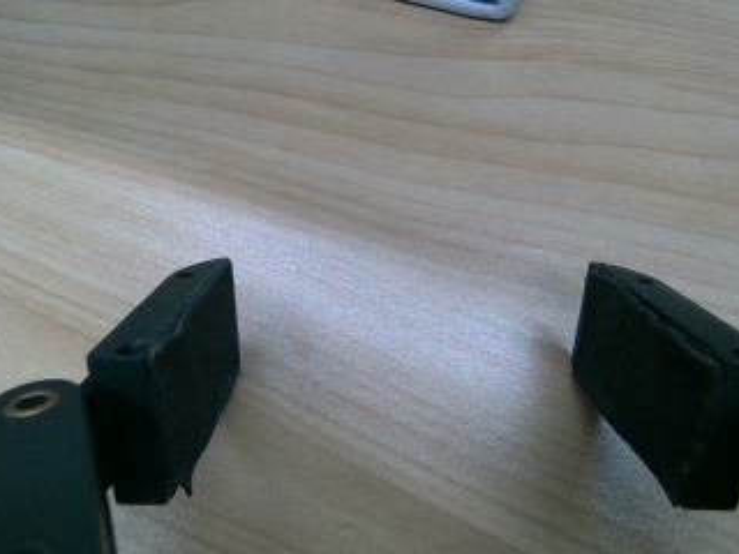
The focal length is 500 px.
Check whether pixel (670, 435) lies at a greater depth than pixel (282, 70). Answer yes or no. no
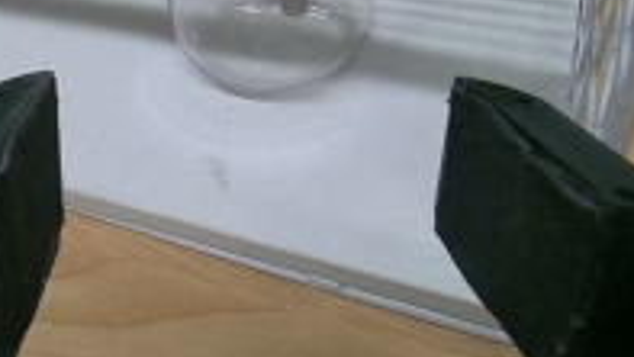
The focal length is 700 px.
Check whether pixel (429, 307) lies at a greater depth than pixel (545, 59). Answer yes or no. no
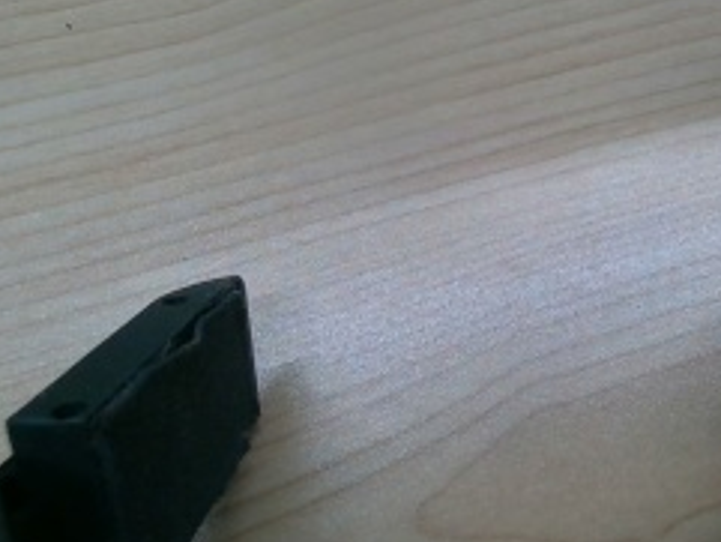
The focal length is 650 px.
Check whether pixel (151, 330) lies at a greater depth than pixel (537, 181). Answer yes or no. no
